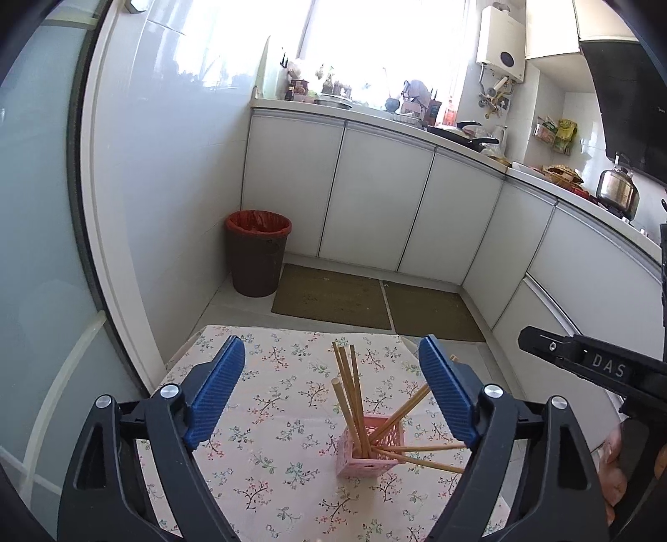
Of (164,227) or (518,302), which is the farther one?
(518,302)

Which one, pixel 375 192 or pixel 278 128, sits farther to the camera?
pixel 375 192

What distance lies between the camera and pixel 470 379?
0.284 ft

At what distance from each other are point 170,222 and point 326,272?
82.5cm

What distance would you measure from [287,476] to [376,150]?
1.065 m

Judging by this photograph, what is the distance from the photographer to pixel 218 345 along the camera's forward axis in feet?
1.524

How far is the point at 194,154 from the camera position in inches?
22.36

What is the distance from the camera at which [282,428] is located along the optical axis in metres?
0.353

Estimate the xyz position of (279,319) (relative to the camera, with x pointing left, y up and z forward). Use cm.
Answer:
(19.8, -17.4, 93.0)

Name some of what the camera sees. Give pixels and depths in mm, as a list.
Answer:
- red-lined bin (257, 259): 911 mm
- floral-clothed bench (267, 400): 391 mm
- pink basket (367, 452): 290 mm

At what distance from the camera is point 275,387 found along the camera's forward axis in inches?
16.43

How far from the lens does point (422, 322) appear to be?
3.534 ft

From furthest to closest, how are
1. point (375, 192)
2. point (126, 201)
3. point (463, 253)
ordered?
point (463, 253) → point (375, 192) → point (126, 201)

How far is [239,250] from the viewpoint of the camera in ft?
2.945

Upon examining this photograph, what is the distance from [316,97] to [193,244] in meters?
1.055

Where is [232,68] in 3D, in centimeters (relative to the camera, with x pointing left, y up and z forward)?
(31.6, 63.9, 56.9)

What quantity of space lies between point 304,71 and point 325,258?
114.1cm

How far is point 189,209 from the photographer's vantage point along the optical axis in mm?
626
